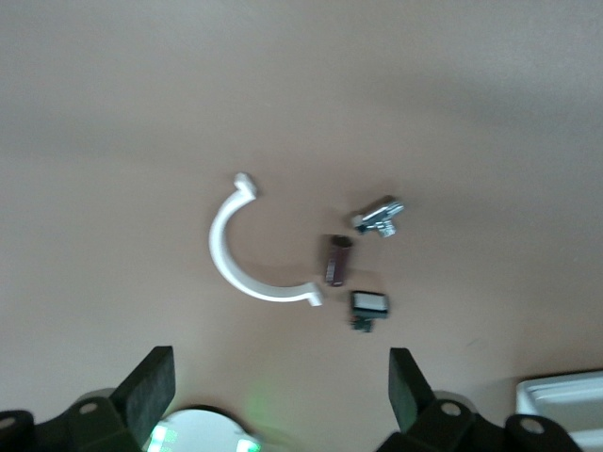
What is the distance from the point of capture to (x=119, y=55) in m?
0.376

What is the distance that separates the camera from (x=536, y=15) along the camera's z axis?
1.119ft

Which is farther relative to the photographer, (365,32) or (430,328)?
(430,328)

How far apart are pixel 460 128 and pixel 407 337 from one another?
0.306 m

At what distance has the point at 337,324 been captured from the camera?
533 mm

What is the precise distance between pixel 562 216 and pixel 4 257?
73.7 cm

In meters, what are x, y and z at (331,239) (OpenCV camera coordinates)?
(0.034, 0.012, 0.462)

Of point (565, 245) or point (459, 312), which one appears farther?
point (459, 312)

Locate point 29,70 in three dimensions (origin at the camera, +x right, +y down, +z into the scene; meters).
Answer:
(-0.294, -0.171, 0.387)

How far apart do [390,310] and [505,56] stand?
13.21 inches

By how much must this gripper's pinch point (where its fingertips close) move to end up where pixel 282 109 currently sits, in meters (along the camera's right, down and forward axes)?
(-0.014, -0.192, 0.229)

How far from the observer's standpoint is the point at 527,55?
35.7 centimetres

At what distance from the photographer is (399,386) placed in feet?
0.449

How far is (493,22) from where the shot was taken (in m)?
0.345

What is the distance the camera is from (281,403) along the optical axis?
24.57 inches

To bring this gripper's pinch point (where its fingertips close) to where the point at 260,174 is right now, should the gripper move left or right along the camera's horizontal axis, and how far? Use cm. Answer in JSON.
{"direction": "left", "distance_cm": 4.1}

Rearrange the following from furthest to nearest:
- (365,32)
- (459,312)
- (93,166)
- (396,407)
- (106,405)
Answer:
(459,312)
(93,166)
(365,32)
(396,407)
(106,405)

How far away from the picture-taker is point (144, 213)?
1.516 feet

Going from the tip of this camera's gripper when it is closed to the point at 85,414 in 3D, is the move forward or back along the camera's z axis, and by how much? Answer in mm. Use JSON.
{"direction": "back", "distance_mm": 64}

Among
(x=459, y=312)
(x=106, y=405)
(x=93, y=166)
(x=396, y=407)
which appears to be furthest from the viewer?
(x=459, y=312)

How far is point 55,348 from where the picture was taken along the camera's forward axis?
589 millimetres

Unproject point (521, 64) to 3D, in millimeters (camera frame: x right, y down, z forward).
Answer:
(217, -165, 361)

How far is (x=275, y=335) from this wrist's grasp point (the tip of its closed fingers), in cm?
39.9

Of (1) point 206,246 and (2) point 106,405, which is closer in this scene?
(2) point 106,405

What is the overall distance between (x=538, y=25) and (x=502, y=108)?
7.7 centimetres

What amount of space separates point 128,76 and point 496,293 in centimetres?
52.3

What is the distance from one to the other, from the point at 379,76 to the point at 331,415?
547mm
